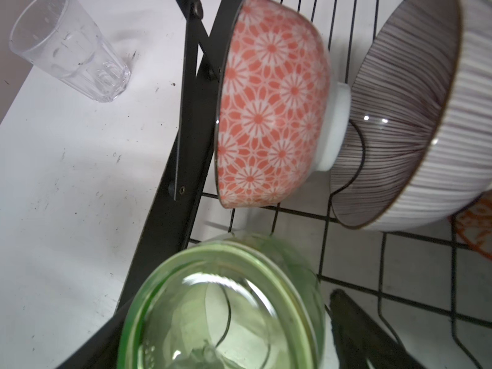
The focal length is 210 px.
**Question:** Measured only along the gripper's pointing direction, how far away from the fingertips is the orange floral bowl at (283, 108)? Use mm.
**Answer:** About 26 mm.

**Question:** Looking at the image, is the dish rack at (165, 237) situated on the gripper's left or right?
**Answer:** Left.

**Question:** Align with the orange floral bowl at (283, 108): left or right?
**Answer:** Right.

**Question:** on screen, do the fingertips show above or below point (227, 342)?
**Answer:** Above.

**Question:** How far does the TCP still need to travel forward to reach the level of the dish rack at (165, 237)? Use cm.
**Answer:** About 5.2 cm.

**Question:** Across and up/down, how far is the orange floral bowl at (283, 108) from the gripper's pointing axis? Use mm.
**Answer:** 19 mm to the right, 74 mm up.

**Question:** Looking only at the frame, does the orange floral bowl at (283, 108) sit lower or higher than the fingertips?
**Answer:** Higher.

